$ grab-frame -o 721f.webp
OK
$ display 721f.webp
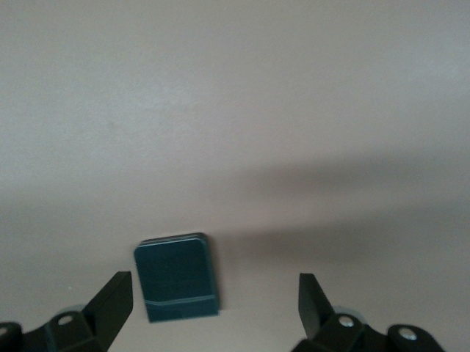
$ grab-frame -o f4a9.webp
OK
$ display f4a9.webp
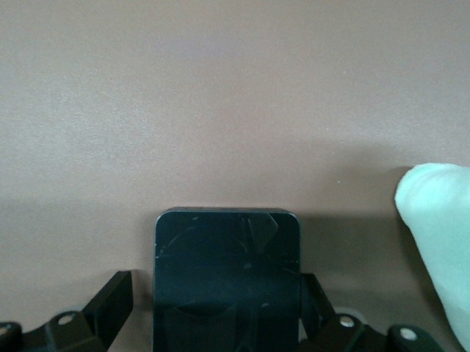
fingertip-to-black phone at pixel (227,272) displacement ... right 0.6 cm, then up 1.9 cm, then back 3.1 cm
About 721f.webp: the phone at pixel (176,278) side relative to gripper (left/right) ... left
